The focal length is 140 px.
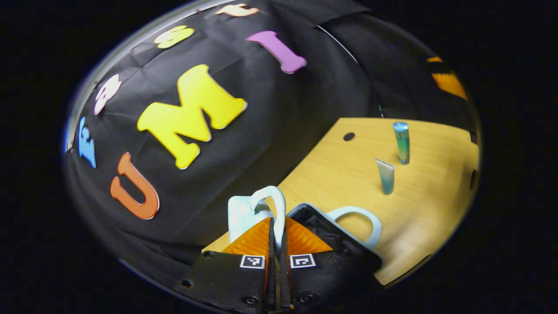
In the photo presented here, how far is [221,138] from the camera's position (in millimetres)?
430

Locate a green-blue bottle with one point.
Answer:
[401,141]

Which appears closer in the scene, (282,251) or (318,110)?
(282,251)

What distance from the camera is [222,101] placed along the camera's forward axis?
40.1cm

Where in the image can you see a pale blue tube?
(386,176)

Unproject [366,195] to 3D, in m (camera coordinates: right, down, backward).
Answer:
(0.234, 0.110, -0.301)

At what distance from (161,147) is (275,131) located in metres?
0.43

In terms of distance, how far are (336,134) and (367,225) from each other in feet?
1.45

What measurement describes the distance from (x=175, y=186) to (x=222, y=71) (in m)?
0.51

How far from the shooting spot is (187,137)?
38.6 centimetres

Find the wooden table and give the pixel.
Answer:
[435,209]

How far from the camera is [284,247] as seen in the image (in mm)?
79

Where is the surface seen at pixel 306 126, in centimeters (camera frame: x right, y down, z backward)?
(11.3, -14.9, -54.1)

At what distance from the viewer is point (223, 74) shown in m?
0.38

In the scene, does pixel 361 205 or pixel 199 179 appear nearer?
pixel 361 205

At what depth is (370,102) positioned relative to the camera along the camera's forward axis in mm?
596

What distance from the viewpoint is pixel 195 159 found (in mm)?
413

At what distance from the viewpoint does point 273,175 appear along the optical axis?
0.54 metres

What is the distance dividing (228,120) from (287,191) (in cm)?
36.3

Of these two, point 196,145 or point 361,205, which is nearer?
point 361,205
